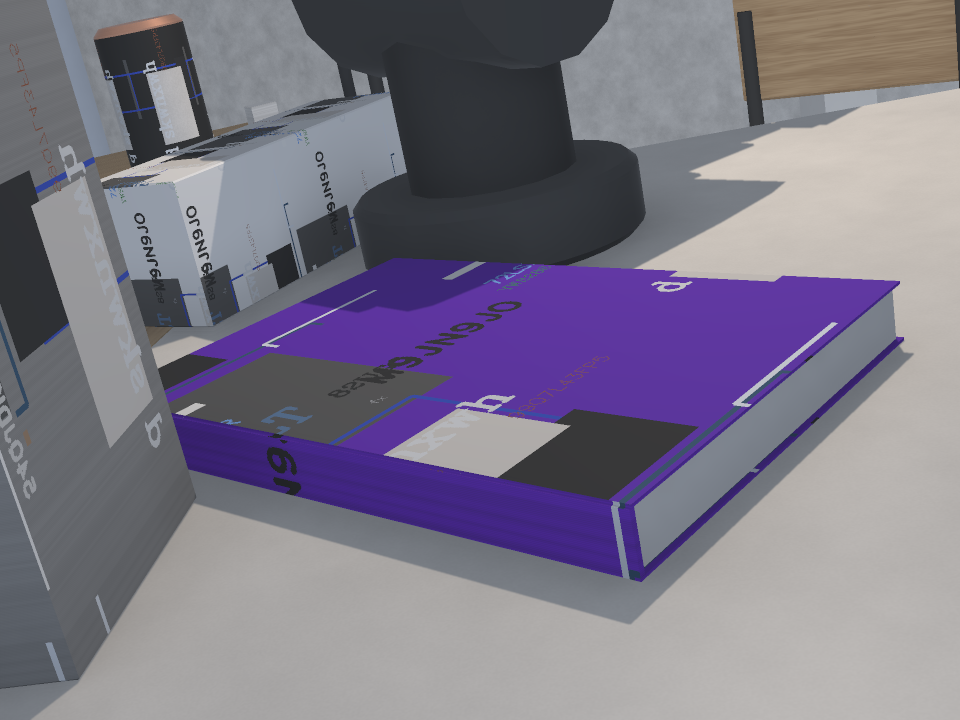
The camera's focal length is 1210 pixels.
1. Depth of the spot at (x=203, y=278) from the viewer? Answer in a sentence.
The distance between the lens and the spot at (x=203, y=278) is 0.554 m.
2. What's the distance to the book seen at (x=531, y=397) from the camera position? Answer in a sentence.
Judging by eye, the book seen at (x=531, y=397) is 0.354 m from the camera.
3. Depth to the box seen at (x=250, y=207), please. Answer in a sentence.
The scene depth at the box seen at (x=250, y=207) is 0.580 m.
4. From the viewpoint of this shot, is the spot at (x=914, y=430) under 0.2 m away?
No
5. Work out whether the spot at (x=455, y=128) or the spot at (x=416, y=519) is the more distant one. Answer in a sentence.
Between the spot at (x=455, y=128) and the spot at (x=416, y=519), the object deeper in the scene is the spot at (x=455, y=128).
6. Is the spot at (x=2, y=328) nearer to the camera than the spot at (x=77, y=133), or the other way round? Answer in a sentence.
Looking at the spot at (x=77, y=133) and the spot at (x=2, y=328), the camera sits closer to the spot at (x=2, y=328).
7. So how far away from us is the spot at (x=104, y=453) in this picture? Answer in a sentence.
The z-distance from the camera to the spot at (x=104, y=453) is 0.323 m.
8. how far is it the book seen at (x=531, y=397) to the box seen at (x=250, y=207)
Answer in a sentence.
The straight-line distance between the book seen at (x=531, y=397) and the box seen at (x=250, y=207) is 0.273 m.
